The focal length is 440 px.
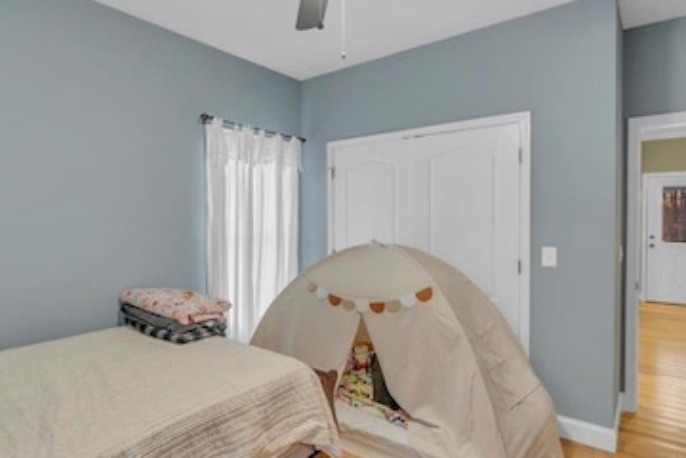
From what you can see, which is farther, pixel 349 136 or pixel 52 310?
pixel 349 136

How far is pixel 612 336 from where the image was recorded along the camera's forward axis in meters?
2.67

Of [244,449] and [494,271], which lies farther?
[494,271]

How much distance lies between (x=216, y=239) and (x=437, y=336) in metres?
1.60

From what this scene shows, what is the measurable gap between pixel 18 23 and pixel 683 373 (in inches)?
206

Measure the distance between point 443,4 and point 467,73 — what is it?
0.56 meters

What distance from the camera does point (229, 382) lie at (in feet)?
5.42

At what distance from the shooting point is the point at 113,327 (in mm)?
2453

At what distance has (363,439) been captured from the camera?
2541 millimetres

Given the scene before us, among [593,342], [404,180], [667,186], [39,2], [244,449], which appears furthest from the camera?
[667,186]

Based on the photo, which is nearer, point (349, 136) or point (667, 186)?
point (349, 136)

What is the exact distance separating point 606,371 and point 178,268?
260 cm

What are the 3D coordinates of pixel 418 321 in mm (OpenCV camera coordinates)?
(371, 483, 2403)

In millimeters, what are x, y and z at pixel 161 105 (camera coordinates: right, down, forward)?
(-1180, -788, 2708)

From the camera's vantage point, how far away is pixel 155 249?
2692 mm

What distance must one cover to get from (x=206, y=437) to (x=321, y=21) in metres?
1.67

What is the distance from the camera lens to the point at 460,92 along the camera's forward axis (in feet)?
10.2

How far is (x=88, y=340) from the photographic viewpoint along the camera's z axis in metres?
2.12

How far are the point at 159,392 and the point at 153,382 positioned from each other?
10 centimetres

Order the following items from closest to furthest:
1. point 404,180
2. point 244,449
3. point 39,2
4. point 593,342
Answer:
point 244,449 → point 39,2 → point 593,342 → point 404,180

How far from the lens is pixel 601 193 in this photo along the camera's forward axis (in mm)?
2654

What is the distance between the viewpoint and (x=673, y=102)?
2.95 meters

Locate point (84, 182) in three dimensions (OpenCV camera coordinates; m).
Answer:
(-1.45, -0.26, 2.32)
